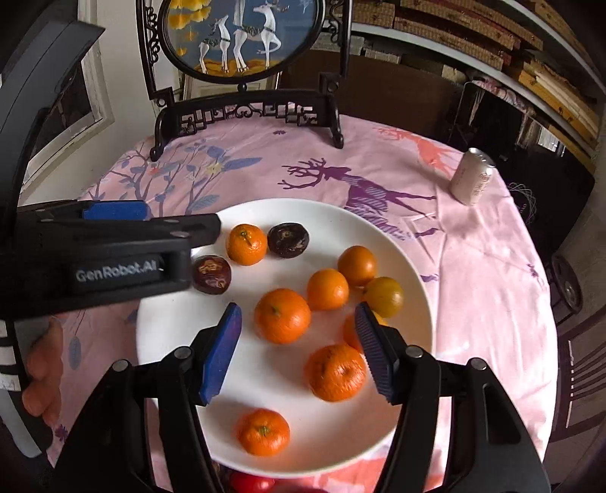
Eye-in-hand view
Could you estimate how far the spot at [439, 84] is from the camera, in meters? The camera is 0.674 meters from the spot at [439, 84].
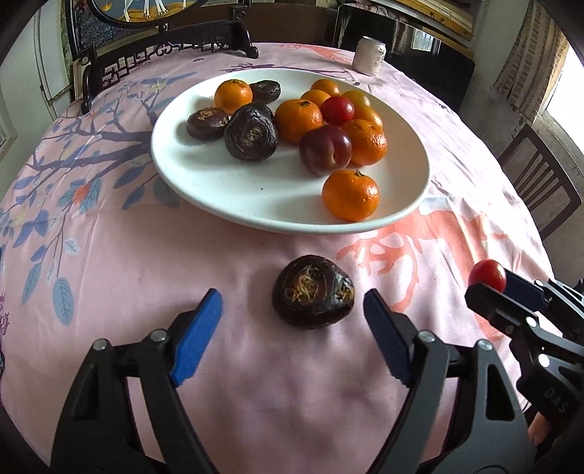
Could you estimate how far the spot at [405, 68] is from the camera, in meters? The camera is 1.581 meters from the spot at [405, 68].
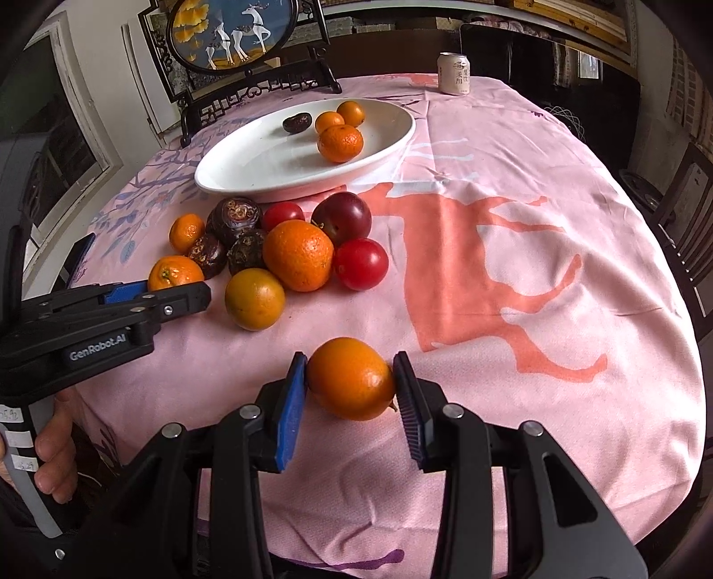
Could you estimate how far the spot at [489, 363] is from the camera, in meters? The camera is 0.119 meters from the spot at [489, 363].
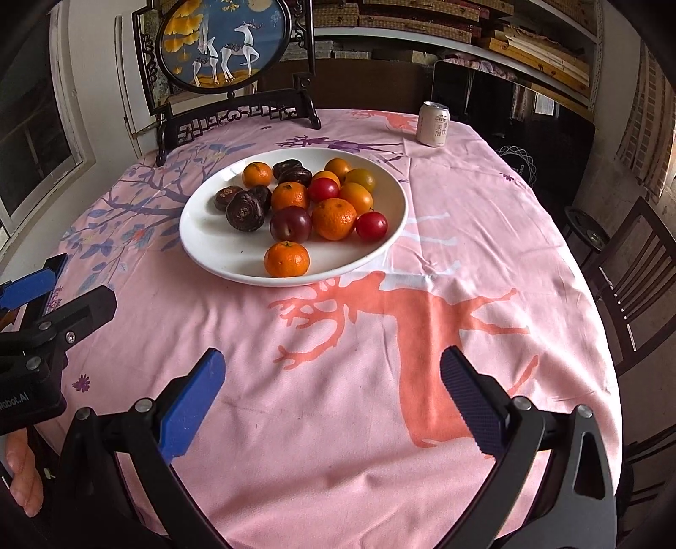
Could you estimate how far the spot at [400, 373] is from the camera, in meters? The camera is 0.180 meters from the spot at [400, 373].
